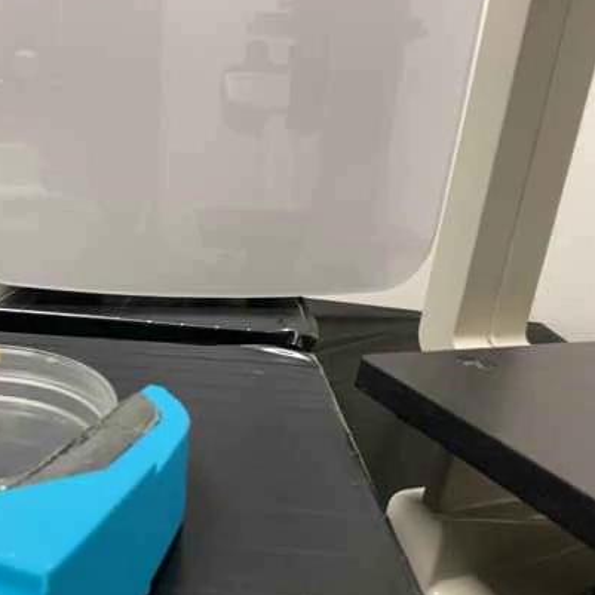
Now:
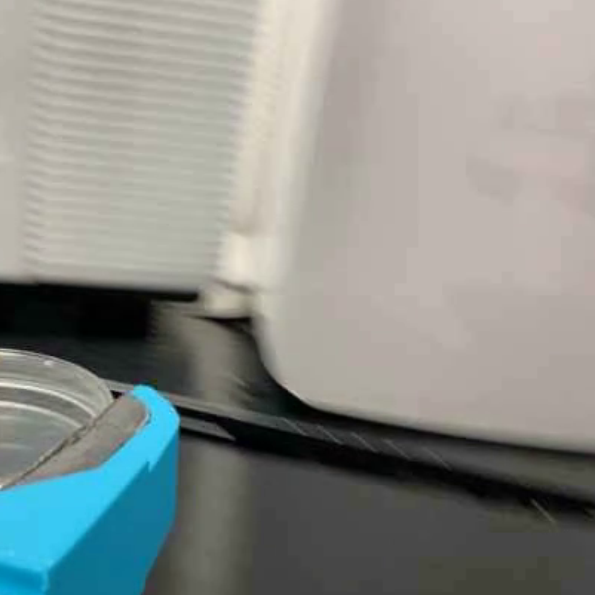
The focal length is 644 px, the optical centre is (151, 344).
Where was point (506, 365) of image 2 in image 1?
[191, 219]
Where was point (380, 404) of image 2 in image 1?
[92, 275]
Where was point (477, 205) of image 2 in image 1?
[124, 60]
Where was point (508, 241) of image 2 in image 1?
[161, 94]
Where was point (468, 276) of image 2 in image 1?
[135, 134]
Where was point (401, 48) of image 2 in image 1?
out of view
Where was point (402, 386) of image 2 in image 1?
[107, 253]
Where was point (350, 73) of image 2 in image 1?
out of view
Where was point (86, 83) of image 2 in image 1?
out of view
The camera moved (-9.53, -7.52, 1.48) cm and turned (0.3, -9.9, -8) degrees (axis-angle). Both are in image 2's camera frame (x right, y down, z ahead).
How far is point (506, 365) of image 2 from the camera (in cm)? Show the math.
In image 1: (191, 219)
Lens distortion: small
Corrected for the turn = (191, 219) rotated by (-0.3, 9.9, 8) degrees = (322, 234)
Parallax in x = 322 - 506 = -184 px
Pixels from centre = 322 - 151 = 171 px
Depth = (focal length · move right - pixels from centre · move ahead) / parallax = (644 · (-9.53) - 171 · 1.48) / (-184) = (-6137.32 - 253.08) / (-184) = -6390.4 / (-184) = 34.7 cm
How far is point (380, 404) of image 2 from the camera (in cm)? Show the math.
In image 1: (92, 275)
Lens distortion: small
Corrected for the turn = (92, 275) rotated by (-0.3, 9.9, 8) degrees = (213, 279)
Parallax in x = 213 - 380 = -167 px
Pixels from centre = 213 - 151 = 62 px
Depth = (focal length · move right - pixels from centre · move ahead) / parallax = (644 · (-9.53) - 62 · 1.48) / (-167) = (-6137.32 - 91.76) / (-167) = -6229.08 / (-167) = 37.3 cm
